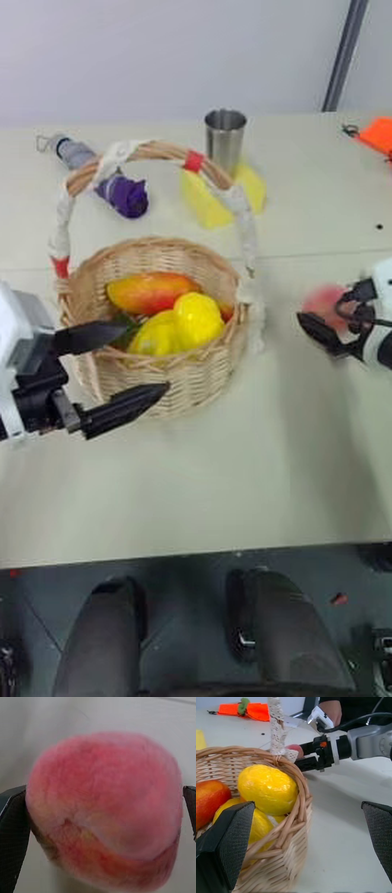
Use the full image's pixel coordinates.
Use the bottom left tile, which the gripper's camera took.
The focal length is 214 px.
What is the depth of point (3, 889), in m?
0.07
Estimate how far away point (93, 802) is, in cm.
6.4
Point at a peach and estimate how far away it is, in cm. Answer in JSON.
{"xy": [104, 816], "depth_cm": 6.4}
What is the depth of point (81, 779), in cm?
6.5
